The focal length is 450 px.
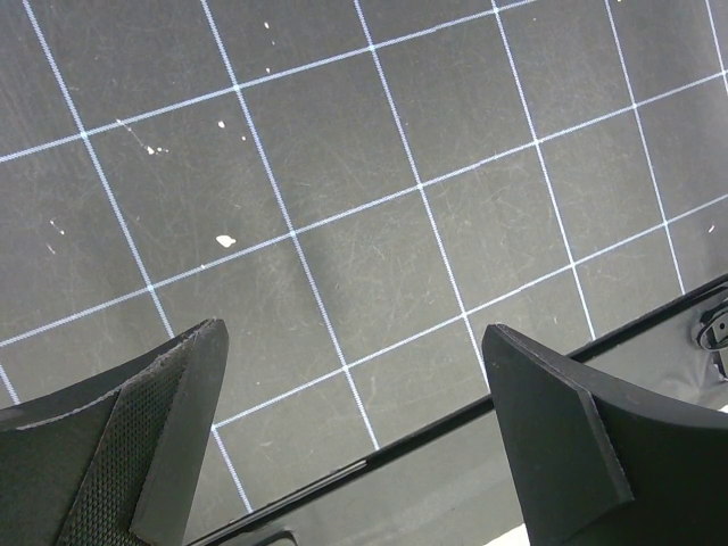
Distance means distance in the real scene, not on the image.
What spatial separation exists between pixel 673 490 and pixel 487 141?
13.00 inches

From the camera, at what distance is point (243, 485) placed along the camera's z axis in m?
0.327

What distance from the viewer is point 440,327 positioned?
35.7cm

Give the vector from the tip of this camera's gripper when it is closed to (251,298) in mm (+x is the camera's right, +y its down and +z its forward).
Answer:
(-78, -2, 172)

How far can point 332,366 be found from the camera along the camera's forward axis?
33.8 cm

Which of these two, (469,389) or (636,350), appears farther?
(636,350)

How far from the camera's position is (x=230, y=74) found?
1.011 feet

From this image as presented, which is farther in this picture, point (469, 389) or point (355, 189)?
point (469, 389)

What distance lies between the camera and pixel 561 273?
1.247 ft

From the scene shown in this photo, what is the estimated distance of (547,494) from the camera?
0.328 feet

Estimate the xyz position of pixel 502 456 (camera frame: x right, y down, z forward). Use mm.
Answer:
(115, 152, 373)

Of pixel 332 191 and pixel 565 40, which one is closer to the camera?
pixel 332 191

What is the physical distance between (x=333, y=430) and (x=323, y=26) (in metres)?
0.299

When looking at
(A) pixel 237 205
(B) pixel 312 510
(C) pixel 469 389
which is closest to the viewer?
(A) pixel 237 205

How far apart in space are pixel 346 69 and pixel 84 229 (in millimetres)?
212

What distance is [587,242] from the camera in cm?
38.5

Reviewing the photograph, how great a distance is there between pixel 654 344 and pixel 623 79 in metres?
0.238

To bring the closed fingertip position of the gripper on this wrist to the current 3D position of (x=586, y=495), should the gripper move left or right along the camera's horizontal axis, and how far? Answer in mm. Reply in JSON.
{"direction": "right", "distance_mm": 45}

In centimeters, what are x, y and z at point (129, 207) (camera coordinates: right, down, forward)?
(-15.9, -4.6, 29.8)

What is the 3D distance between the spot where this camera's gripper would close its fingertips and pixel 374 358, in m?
0.202

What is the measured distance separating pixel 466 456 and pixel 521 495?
0.269 meters

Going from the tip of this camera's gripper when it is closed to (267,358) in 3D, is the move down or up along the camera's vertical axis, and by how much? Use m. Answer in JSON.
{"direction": "down", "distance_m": 0.043}

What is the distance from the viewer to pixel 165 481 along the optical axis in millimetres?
102

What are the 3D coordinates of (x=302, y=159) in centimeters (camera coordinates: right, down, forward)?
(-4.6, -8.4, 32.3)

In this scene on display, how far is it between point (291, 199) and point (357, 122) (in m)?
0.076

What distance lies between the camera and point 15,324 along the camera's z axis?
0.286m

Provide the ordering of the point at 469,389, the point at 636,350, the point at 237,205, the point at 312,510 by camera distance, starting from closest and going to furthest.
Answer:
the point at 237,205 < the point at 312,510 < the point at 469,389 < the point at 636,350
